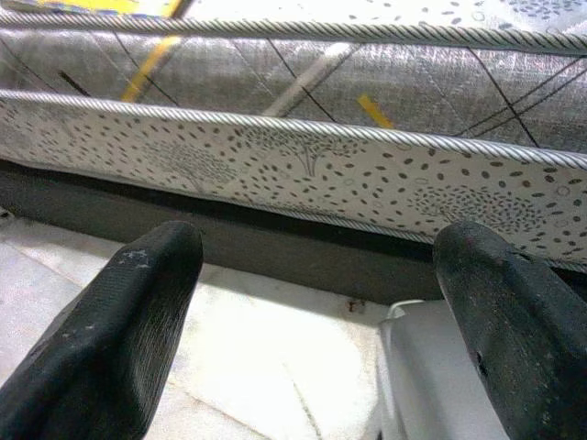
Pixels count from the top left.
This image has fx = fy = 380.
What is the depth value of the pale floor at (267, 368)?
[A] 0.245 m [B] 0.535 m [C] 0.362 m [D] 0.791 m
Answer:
[B] 0.535 m
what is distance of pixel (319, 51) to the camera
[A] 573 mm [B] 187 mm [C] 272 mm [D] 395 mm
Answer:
[C] 272 mm
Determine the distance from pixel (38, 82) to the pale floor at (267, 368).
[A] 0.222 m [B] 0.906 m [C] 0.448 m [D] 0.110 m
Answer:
[C] 0.448 m
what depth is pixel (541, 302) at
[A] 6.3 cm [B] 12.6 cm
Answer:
[A] 6.3 cm
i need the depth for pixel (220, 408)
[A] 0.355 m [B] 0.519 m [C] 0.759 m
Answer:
[B] 0.519 m
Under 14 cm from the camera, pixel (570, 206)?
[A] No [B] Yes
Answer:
[A] No
